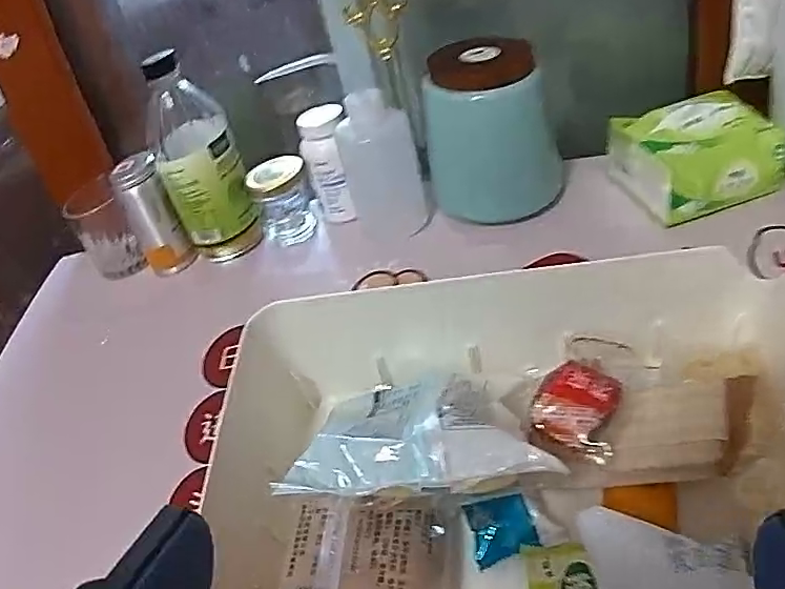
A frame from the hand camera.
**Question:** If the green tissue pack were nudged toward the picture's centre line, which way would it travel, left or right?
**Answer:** left

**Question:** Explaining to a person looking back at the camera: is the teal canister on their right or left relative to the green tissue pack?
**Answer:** right

